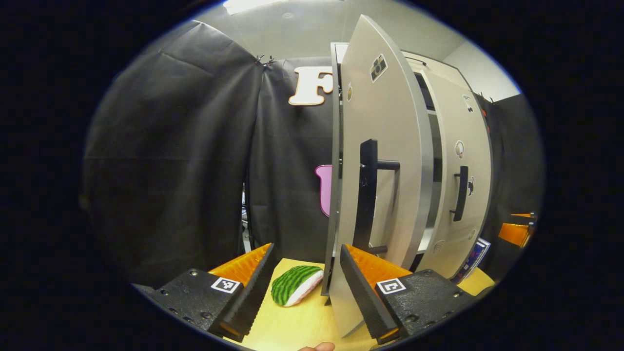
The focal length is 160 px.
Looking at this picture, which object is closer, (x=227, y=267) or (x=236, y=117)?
(x=227, y=267)

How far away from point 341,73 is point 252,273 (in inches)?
19.15

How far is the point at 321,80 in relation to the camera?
2.091 ft

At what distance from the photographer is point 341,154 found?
13.57 inches

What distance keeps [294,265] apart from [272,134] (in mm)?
801

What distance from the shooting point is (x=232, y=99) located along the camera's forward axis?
50.9cm

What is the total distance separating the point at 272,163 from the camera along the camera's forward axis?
0.722m

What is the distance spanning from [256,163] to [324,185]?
33.5 cm

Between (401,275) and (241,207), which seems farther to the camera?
(241,207)

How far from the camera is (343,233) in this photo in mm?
305

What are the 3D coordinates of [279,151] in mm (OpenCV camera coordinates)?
(-153, -145, 717)

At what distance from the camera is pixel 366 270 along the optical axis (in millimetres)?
90

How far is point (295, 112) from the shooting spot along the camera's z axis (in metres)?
0.690

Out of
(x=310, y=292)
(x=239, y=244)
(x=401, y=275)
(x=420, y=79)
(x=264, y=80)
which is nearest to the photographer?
(x=401, y=275)

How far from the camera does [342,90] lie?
13.13 inches

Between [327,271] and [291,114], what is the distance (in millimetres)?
745

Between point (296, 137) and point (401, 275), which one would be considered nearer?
point (401, 275)

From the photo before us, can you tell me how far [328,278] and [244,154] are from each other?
62.4cm

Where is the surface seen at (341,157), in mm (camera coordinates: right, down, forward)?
(67, -53, 345)

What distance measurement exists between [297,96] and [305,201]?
0.585 m

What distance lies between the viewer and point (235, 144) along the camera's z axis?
568 mm

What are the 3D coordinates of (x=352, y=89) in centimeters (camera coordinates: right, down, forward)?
(8.5, -21.0, 26.9)

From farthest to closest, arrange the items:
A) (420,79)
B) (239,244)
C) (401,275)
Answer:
(239,244)
(420,79)
(401,275)
